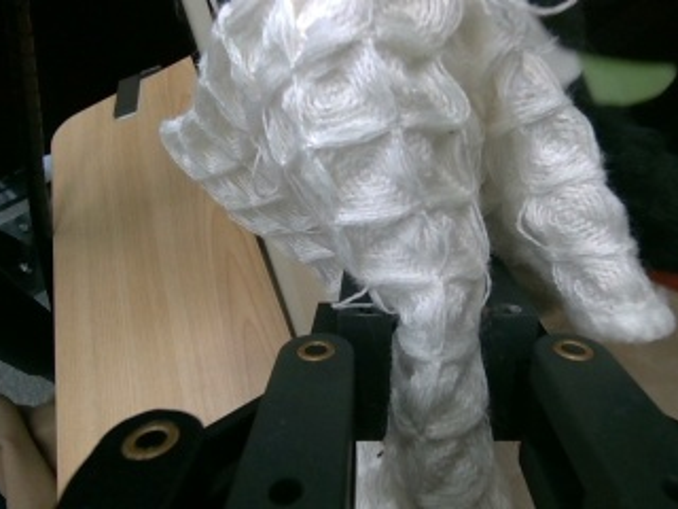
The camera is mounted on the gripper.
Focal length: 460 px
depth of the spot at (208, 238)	12.1 in.
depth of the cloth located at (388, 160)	2.8 in.
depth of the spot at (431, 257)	2.9 in.
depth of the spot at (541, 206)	3.3 in.
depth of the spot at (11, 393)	42.8 in.
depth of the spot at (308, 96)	2.9 in.
